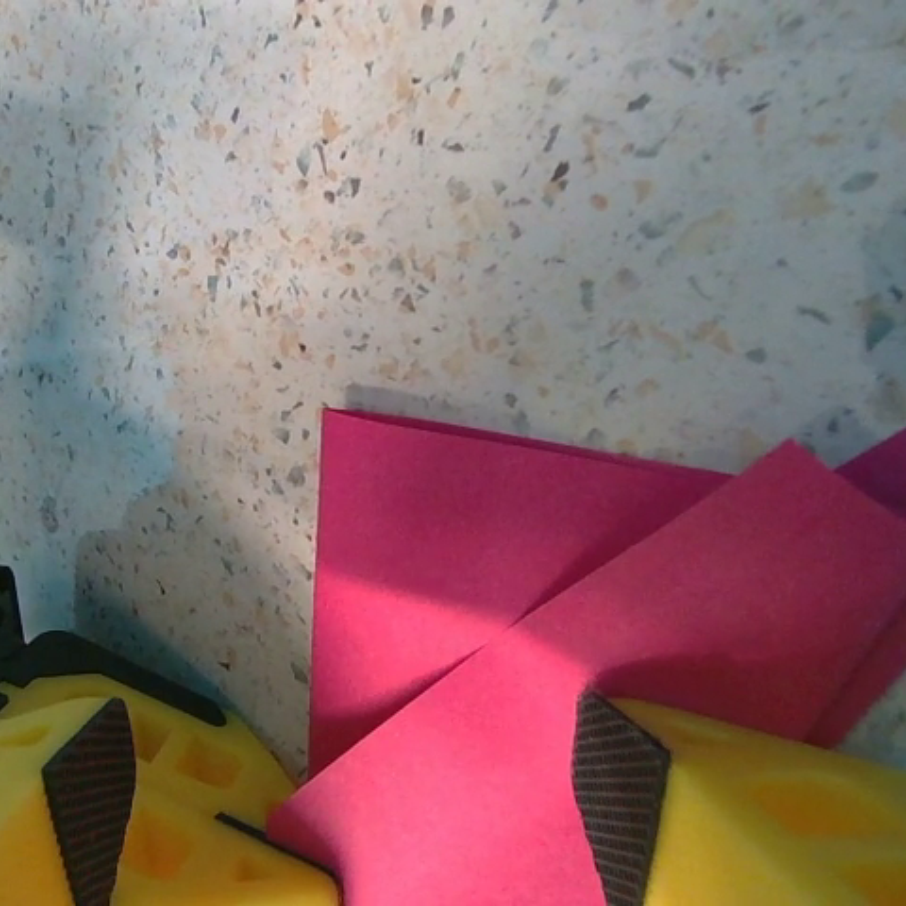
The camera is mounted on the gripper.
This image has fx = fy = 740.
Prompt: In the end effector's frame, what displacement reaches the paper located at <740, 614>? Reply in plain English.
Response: Go 4.0 centimetres right, 2.4 centimetres up and 0.6 centimetres back.

